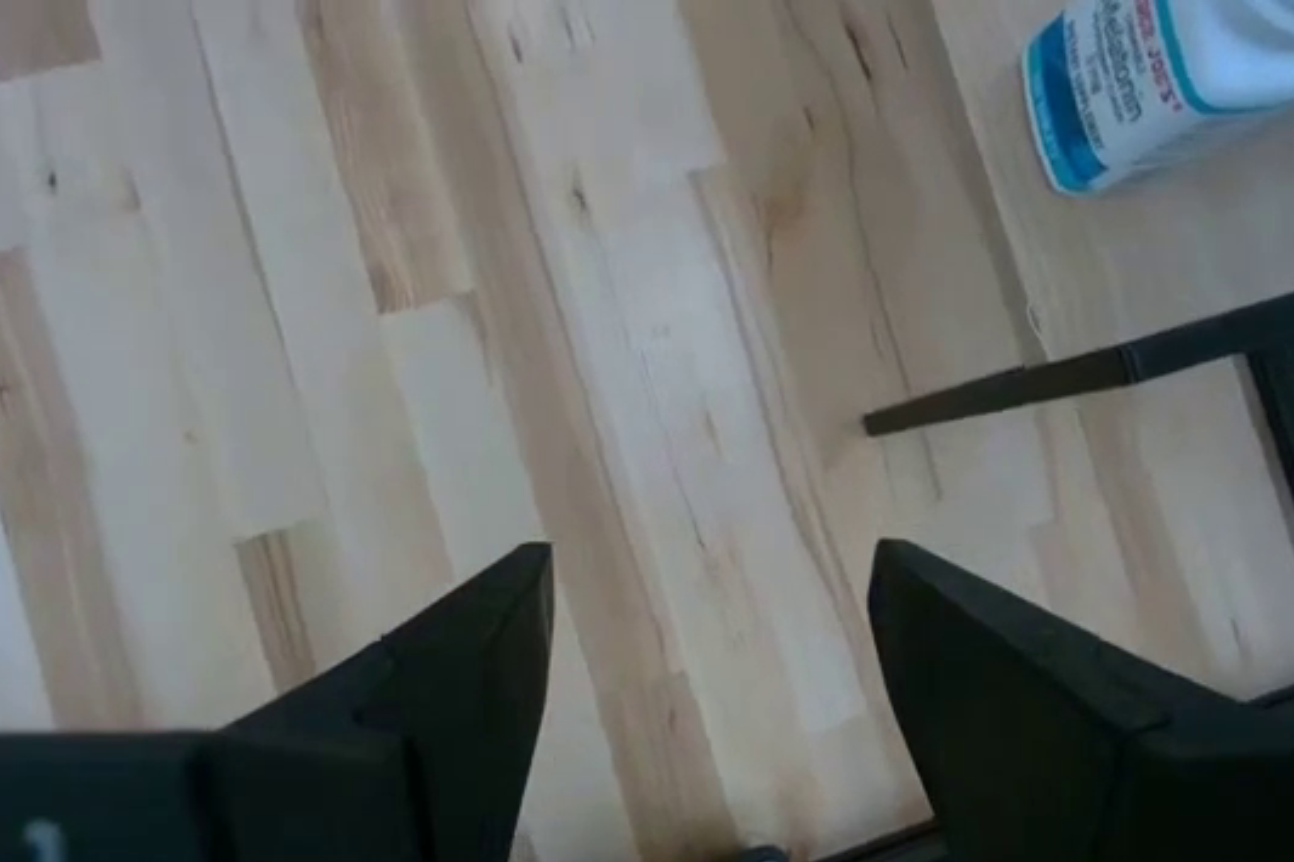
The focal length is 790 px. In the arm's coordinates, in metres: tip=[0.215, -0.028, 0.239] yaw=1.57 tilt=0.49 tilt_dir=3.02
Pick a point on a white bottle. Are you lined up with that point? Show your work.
White bottle: pixel (1154, 74)
Going straight down, the gripper lands at: (624, 553)
Offset right in the picture ≈ 0.115 m
Offset up in the picture ≈ 0.114 m
Picture right, in the arm's axes = (cos(yaw), sin(yaw)) = (cos(1.57), sin(1.57)) = (0.001, 1.000)
Picture up, in the arm's axes = (-sin(yaw), cos(yaw)) = (-1.000, 0.001)
Move = offset right · picture right + offset up · picture up = 0.115 · (0.001, 1.000) + 0.114 · (-1.000, 0.001) = (-0.114, 0.115) m
Target = tip + move = (0.215, -0.028) + (-0.114, 0.115) = (0.101, 0.087) m
Distance to move = √((-0.114)² + 0.115²) = 0.162 m
Lined up (within 0.02 m)? 0.162 ≥ 0.02, so no
